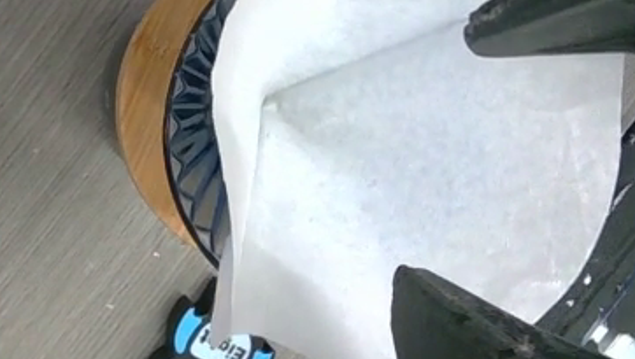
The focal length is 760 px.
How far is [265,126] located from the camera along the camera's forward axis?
14.6cm

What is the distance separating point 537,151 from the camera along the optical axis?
0.573ft

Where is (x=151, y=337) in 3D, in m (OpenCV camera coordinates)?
(-0.085, 0.081, 0.379)

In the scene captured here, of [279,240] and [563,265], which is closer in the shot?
[279,240]

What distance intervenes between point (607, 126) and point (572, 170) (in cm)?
1.2

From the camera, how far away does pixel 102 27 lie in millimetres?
345

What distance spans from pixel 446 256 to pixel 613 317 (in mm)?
347

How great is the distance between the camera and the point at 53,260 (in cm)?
35.3

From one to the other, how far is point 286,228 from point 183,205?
0.115ft

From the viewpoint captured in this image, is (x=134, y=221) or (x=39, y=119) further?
(x=134, y=221)

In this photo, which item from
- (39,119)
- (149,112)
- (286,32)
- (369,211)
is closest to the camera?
(286,32)

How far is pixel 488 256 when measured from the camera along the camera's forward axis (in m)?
0.18

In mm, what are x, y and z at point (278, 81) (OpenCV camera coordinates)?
(-8, -19, 147)

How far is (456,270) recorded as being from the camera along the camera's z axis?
0.18m

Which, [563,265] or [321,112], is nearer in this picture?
[321,112]

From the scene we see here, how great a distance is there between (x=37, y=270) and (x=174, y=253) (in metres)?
0.07

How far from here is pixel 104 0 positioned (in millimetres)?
343

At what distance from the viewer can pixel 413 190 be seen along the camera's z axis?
0.17m

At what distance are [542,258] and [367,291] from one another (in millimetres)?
44

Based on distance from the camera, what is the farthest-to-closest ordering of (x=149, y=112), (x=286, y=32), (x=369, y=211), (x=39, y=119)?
(x=39, y=119)
(x=149, y=112)
(x=369, y=211)
(x=286, y=32)

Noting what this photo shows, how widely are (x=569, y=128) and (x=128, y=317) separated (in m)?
0.26

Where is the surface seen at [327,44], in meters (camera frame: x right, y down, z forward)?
(0.001, -0.026, 0.150)

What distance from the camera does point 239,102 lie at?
0.14 meters
